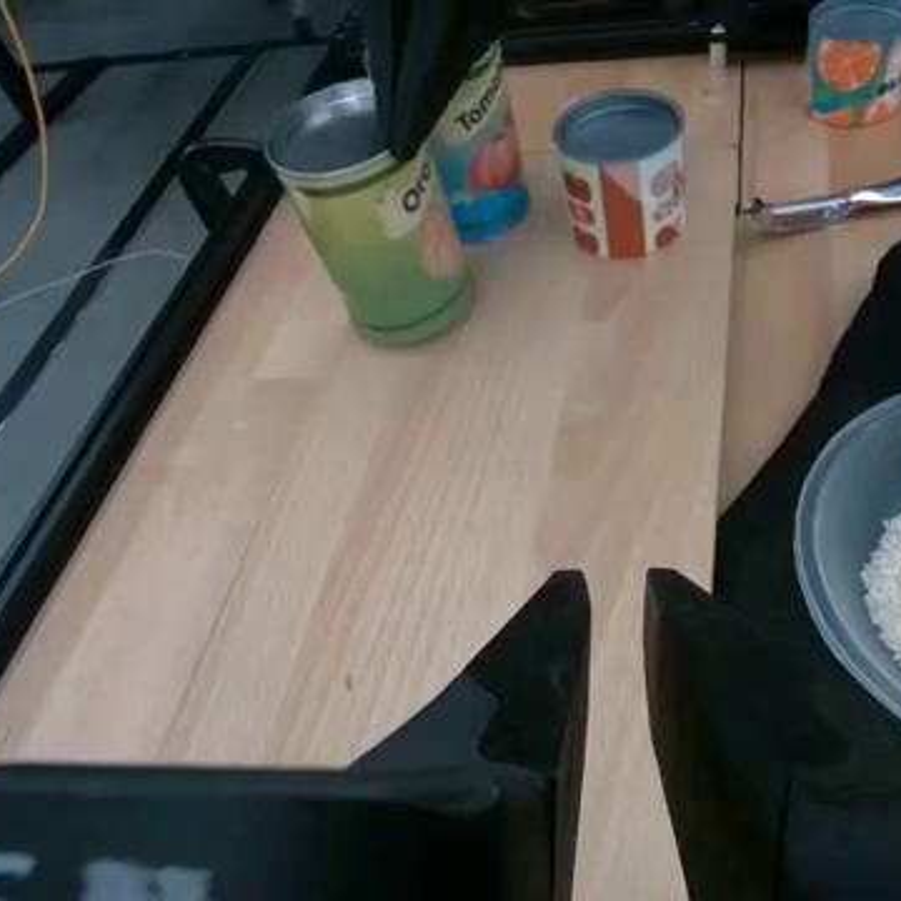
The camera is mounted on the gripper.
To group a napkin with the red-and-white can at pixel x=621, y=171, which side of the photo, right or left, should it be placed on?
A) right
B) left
A) right

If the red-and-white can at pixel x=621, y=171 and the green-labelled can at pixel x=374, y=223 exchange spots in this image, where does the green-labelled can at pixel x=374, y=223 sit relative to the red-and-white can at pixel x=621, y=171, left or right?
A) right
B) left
A) right

